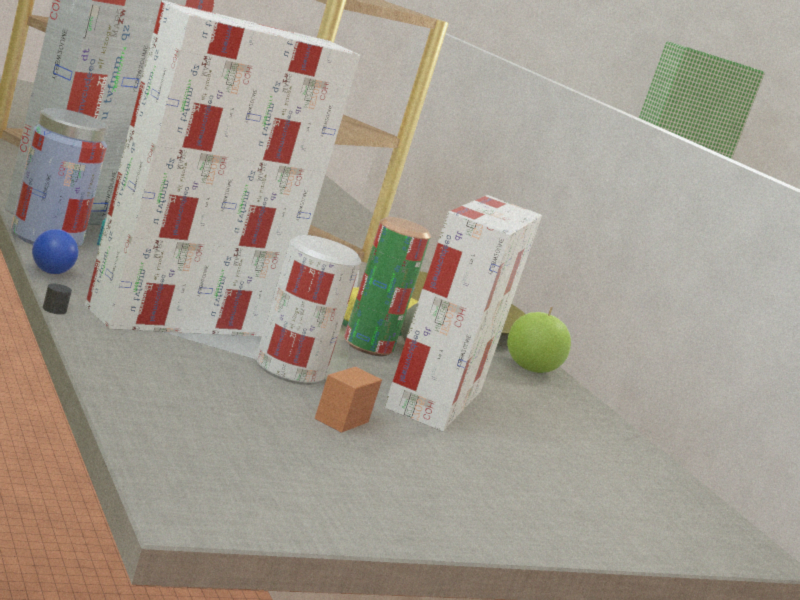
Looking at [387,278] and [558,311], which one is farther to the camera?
[558,311]

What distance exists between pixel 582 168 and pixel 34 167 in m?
0.83

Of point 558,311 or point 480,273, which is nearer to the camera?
point 480,273

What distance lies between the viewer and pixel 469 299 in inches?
43.33

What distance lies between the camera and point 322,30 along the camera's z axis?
1359 mm

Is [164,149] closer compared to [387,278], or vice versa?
[164,149]

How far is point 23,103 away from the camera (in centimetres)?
189.8

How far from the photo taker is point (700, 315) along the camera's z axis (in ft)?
5.04

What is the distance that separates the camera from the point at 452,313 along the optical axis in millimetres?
1107

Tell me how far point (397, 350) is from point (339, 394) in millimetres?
267

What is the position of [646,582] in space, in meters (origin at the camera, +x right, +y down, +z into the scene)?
(0.191, 0.219, 0.978)

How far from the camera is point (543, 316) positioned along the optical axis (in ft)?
4.50

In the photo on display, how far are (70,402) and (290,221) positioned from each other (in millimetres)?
298

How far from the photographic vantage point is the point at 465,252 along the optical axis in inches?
43.07

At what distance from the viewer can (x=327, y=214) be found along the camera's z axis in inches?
71.43

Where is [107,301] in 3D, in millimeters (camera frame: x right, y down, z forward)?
(-260, 1, 1122)

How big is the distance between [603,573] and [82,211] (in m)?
0.65

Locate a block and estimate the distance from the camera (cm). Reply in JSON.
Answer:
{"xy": [348, 399], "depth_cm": 104.8}
